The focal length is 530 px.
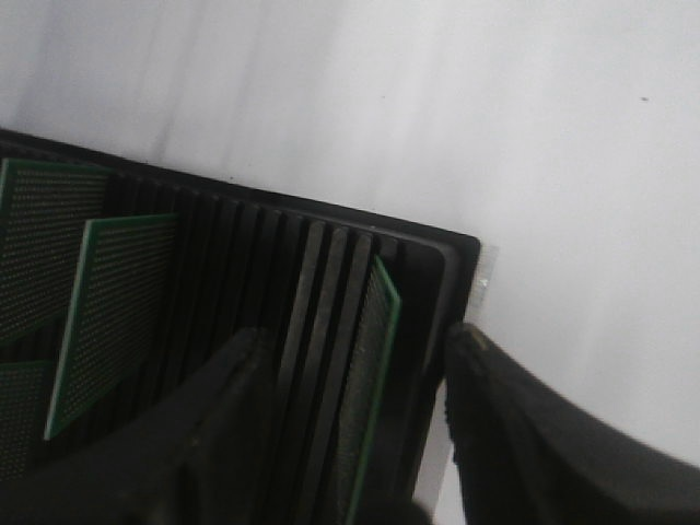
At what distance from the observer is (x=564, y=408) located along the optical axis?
8.3cm

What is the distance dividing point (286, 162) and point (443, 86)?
0.076 meters

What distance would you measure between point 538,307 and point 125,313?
0.149 meters

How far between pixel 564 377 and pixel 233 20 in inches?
8.50

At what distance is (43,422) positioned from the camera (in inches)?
9.35

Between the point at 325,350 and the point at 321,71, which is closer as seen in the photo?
the point at 325,350

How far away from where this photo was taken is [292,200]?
0.236 metres

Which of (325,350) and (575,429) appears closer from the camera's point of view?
(575,429)

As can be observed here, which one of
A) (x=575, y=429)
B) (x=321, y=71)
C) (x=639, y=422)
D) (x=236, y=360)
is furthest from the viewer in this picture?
(x=321, y=71)

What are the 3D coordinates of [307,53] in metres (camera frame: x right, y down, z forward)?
(-0.020, -0.085, 0.247)

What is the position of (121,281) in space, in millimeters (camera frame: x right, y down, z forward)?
(-73, 14, 172)

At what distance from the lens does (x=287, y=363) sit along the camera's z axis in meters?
0.199

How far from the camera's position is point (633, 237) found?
7.75 inches

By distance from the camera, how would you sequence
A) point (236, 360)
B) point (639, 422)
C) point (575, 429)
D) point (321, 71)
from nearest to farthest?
point (575, 429) → point (236, 360) → point (639, 422) → point (321, 71)

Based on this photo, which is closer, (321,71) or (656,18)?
(656,18)

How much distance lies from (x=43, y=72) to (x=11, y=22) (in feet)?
0.141

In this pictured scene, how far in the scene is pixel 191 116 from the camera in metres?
0.261

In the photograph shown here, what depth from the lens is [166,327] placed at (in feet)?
0.713

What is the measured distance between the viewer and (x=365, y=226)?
215 millimetres

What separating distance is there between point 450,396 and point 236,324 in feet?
0.363

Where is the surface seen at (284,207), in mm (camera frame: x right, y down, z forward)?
(-28, -13, 229)

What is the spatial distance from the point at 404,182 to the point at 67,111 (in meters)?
0.187

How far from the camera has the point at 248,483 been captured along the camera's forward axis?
4.15 inches
